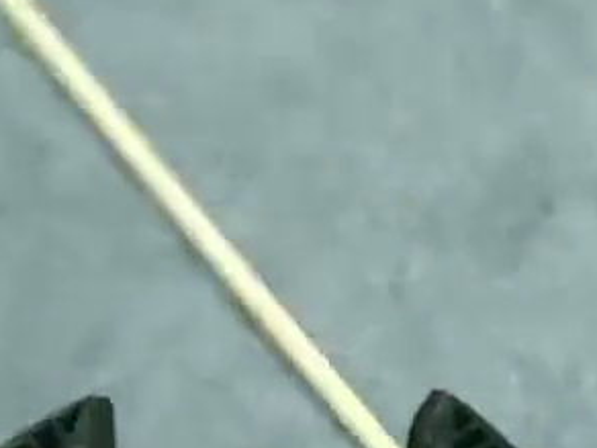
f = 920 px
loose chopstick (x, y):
(180, 221)
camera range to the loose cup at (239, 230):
Loose cup not found.
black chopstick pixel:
Not in the image.
